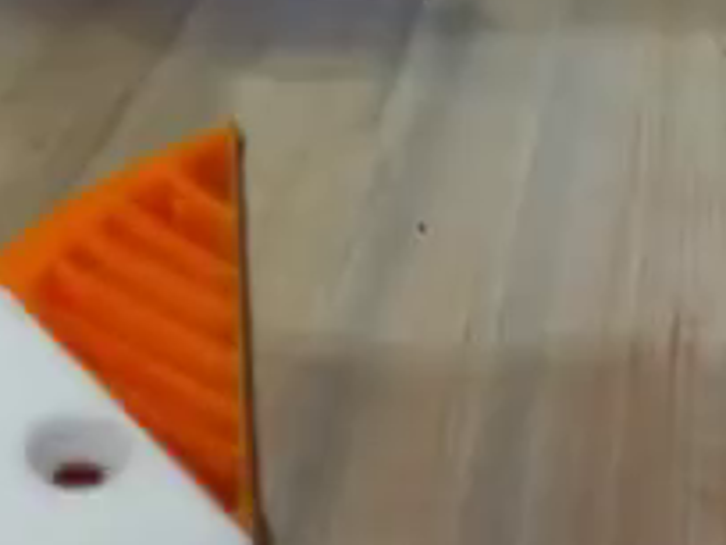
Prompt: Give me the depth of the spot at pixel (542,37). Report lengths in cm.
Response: 53.6 centimeters

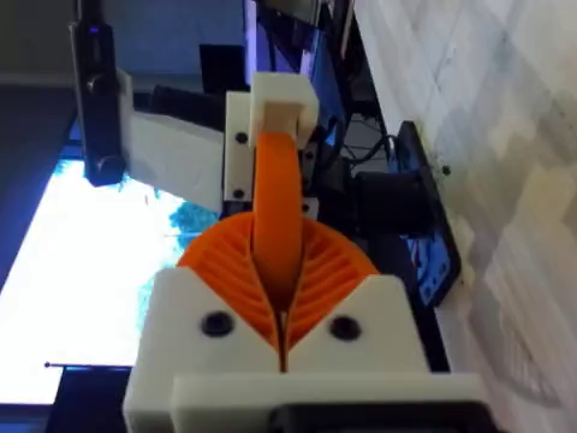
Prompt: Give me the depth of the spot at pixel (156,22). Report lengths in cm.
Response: 352.0 centimeters

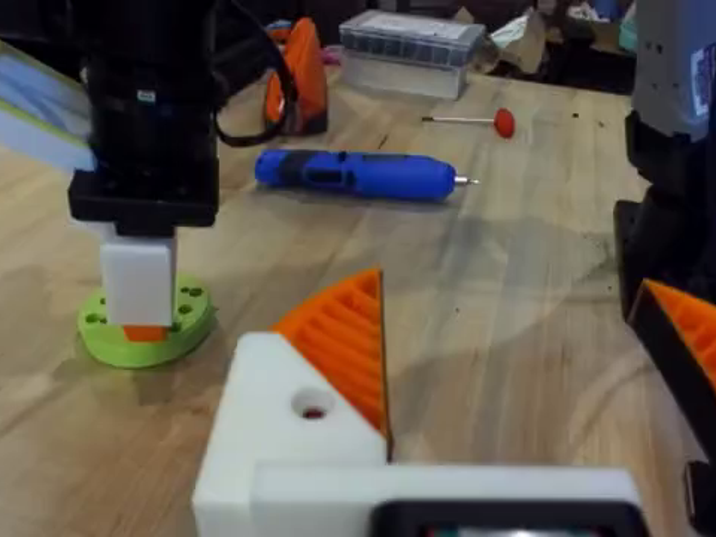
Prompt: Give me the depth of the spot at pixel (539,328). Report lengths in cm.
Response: 41.5 centimeters

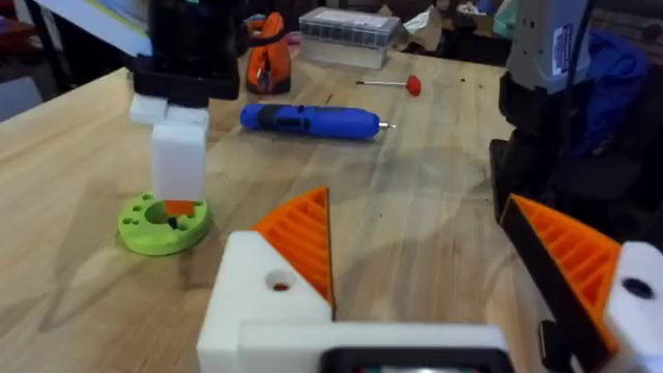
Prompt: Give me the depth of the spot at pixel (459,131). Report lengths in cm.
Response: 61.1 centimeters

